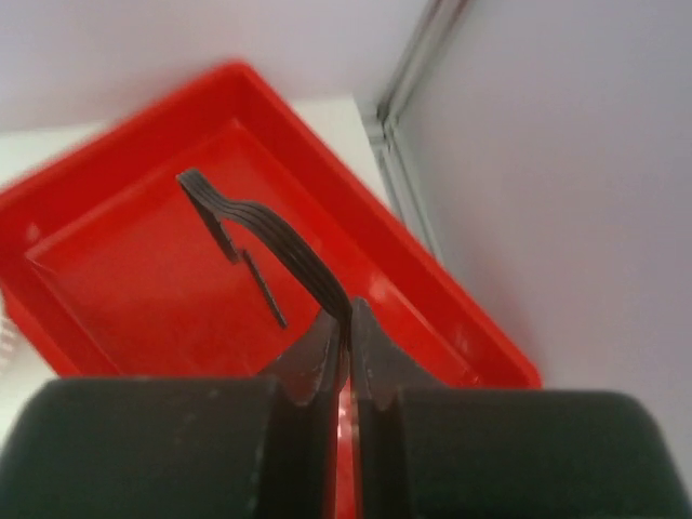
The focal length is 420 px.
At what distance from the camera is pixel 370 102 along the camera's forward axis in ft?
1.855

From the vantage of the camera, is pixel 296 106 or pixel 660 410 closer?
pixel 660 410

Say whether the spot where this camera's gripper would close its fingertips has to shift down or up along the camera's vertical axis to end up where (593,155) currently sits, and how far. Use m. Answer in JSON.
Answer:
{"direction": "up", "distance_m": 0.100}

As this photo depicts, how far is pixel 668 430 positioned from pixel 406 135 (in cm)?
42.4

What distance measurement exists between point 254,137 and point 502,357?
0.353 metres

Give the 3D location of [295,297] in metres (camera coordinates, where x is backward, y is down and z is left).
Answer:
(-0.437, 0.034, 0.053)

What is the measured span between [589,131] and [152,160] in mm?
397

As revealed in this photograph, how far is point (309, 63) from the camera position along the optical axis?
46.2 centimetres

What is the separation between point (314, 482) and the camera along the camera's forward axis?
0.064 metres

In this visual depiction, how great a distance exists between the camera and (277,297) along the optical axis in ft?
1.420

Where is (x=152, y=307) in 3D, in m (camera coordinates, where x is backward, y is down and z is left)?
(-0.403, 0.041, 0.187)

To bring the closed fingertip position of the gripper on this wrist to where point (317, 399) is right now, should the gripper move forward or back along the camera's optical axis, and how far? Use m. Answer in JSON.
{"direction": "back", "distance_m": 0.081}

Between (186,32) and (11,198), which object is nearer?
(11,198)

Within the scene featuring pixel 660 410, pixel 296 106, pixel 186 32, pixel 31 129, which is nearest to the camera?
pixel 660 410

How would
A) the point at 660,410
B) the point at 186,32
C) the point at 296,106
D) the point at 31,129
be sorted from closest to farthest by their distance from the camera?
the point at 660,410 < the point at 186,32 < the point at 31,129 < the point at 296,106

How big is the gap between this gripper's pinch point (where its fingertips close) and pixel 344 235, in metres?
0.322

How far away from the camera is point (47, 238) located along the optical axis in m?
0.393

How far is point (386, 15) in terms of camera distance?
0.429 metres

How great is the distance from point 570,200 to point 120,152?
40.0cm

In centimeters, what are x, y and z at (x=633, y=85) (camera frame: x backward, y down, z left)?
(-27.7, -11.9, -19.0)

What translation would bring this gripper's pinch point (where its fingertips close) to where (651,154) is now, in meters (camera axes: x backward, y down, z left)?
(-0.126, -0.091, -0.202)

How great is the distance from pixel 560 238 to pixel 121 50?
0.423 m

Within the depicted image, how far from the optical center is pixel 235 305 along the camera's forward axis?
0.421 meters

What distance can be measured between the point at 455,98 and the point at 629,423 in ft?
1.547

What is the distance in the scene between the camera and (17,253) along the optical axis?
0.375 meters

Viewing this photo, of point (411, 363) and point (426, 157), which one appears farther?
point (426, 157)

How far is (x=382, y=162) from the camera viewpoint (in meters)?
0.558
